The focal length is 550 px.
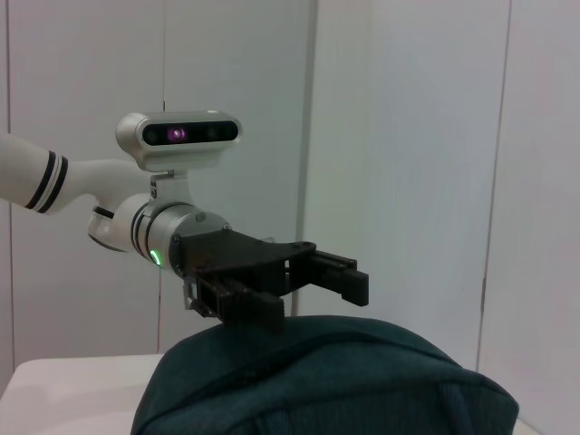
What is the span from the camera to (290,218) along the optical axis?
1159mm

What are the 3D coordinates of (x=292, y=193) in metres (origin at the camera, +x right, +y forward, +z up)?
(-0.008, 1.148, 0.054)

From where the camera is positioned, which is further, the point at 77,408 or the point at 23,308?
the point at 23,308

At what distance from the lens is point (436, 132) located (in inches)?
27.65

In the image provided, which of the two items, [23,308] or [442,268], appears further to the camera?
[23,308]

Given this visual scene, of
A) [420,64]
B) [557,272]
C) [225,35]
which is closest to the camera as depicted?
[557,272]

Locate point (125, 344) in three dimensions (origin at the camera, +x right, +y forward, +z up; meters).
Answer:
(-0.350, 1.132, -0.258)

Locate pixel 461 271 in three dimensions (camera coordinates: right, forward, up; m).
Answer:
(0.200, 0.666, -0.063)

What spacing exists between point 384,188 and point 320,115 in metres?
0.282

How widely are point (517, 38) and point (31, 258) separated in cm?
92.2

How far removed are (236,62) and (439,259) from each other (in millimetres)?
589

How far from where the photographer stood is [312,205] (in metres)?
1.100

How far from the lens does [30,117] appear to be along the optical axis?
1.002 m

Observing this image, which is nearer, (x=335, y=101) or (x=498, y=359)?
(x=498, y=359)

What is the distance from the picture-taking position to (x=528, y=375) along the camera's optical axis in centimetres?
57.4

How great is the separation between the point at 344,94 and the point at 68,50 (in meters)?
0.501

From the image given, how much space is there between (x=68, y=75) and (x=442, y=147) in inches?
27.23

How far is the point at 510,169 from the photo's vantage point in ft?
1.919

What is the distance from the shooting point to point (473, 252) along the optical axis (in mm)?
645

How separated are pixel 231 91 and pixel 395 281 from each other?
1.683 ft

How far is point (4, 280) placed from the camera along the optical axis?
1.054 metres

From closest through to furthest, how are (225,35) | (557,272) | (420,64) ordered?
1. (557,272)
2. (420,64)
3. (225,35)

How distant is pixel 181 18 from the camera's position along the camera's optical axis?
102.8cm
